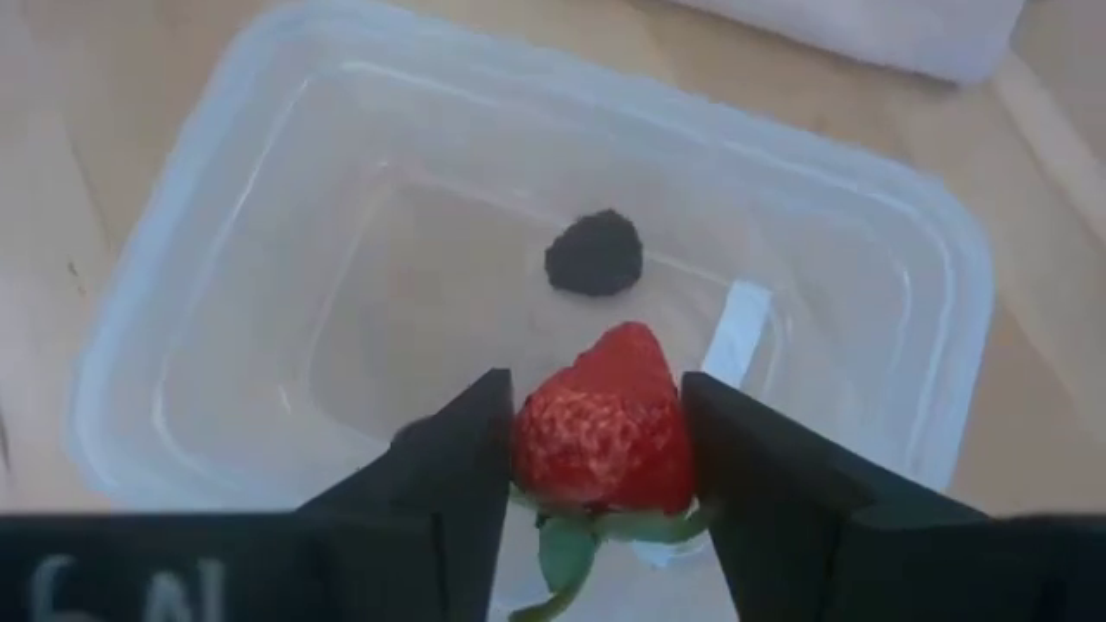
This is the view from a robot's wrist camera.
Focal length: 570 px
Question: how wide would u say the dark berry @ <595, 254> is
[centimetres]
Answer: 2.6 centimetres

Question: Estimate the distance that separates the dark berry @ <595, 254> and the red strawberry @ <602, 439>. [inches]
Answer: 2.8 inches

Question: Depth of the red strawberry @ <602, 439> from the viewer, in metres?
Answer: 0.088 metres

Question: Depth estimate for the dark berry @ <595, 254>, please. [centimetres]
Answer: 15.0 centimetres

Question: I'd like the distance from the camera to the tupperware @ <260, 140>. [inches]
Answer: 5.3 inches

